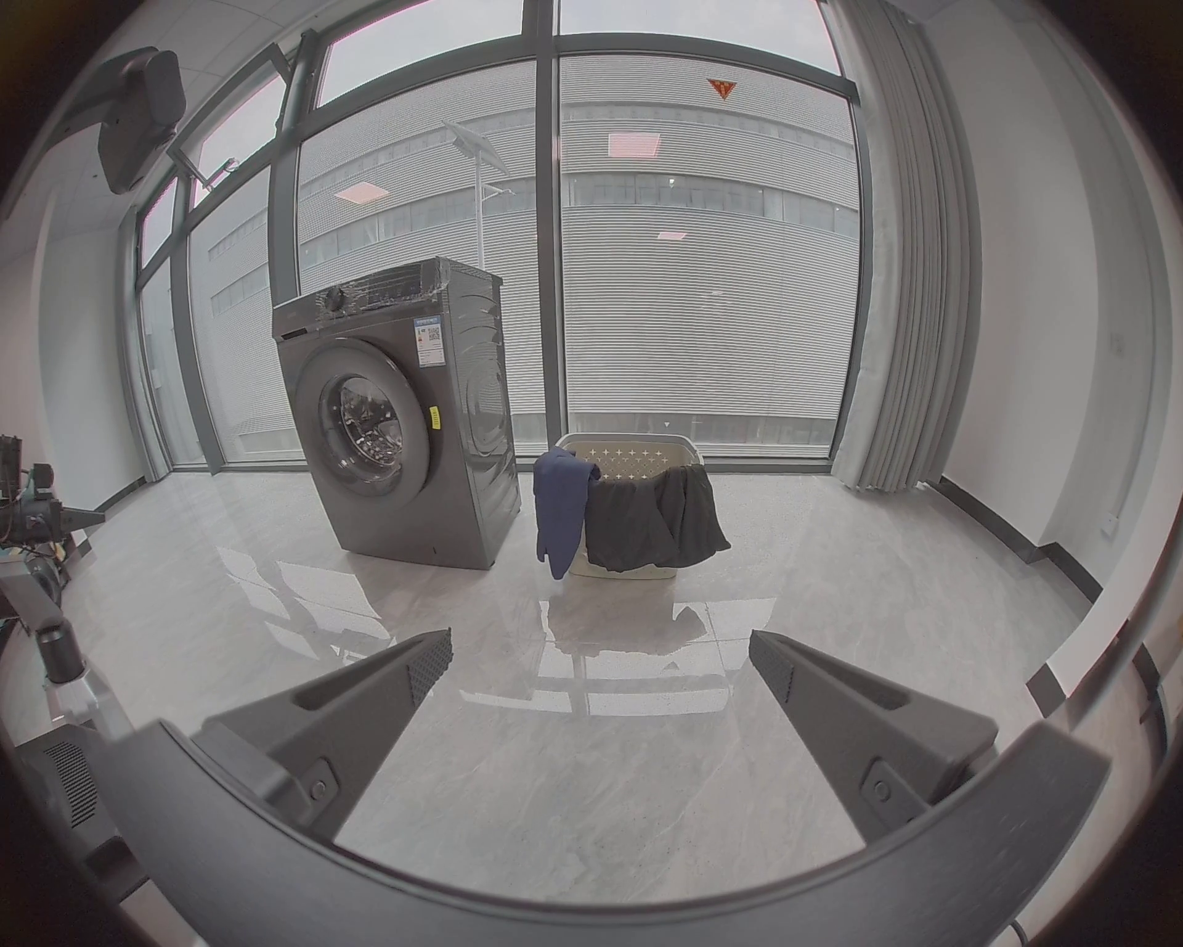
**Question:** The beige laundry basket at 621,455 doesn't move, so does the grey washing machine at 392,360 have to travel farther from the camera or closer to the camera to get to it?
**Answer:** Farther.

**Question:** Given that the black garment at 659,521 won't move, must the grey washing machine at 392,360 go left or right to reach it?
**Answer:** Right.

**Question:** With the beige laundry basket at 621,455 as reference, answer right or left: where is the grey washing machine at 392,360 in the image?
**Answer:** Left.

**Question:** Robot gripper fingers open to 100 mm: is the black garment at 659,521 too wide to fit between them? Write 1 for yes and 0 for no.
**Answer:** 1

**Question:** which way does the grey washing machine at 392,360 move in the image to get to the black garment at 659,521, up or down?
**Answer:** Down.

